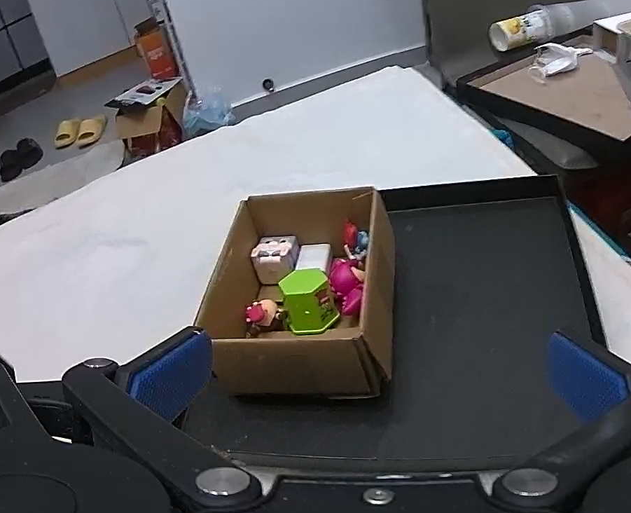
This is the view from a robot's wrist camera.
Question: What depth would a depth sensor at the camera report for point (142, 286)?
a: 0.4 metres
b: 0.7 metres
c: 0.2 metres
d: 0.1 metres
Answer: b

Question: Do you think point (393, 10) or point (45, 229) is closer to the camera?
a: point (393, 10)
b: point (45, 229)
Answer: b

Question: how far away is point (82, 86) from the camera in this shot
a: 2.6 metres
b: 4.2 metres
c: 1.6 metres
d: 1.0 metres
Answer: a

